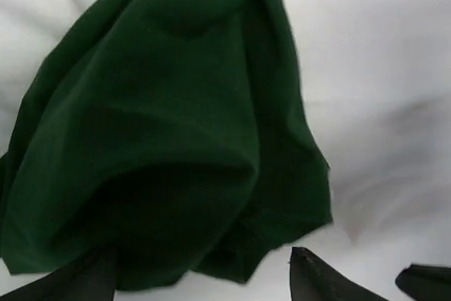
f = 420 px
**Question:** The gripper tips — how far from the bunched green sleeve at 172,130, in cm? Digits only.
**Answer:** 4.6

